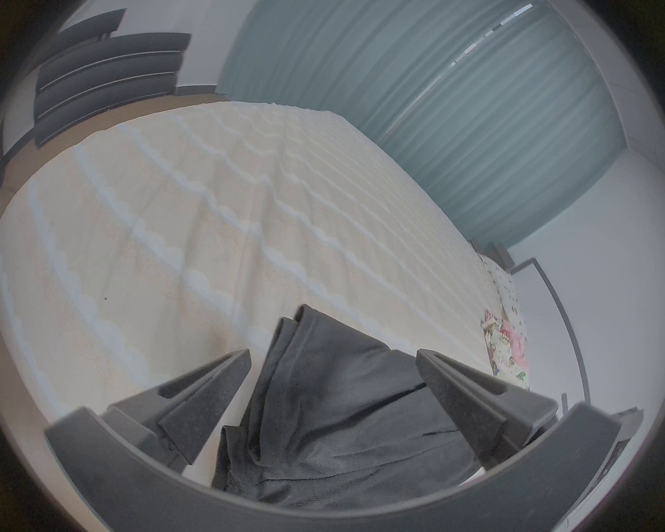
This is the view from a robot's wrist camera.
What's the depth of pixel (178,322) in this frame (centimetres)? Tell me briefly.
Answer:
In camera coordinates, pixel (178,322) has a depth of 10.0 centimetres.
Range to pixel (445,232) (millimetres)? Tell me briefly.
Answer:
Looking through the camera, pixel (445,232) is about 765 millimetres away.
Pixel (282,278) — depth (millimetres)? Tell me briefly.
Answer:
Looking through the camera, pixel (282,278) is about 168 millimetres away.
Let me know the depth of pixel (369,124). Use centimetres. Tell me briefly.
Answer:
The estimated depth of pixel (369,124) from the camera is 115.3 centimetres.
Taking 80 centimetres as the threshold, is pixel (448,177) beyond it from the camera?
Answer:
yes
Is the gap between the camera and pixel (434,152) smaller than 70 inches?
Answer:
yes
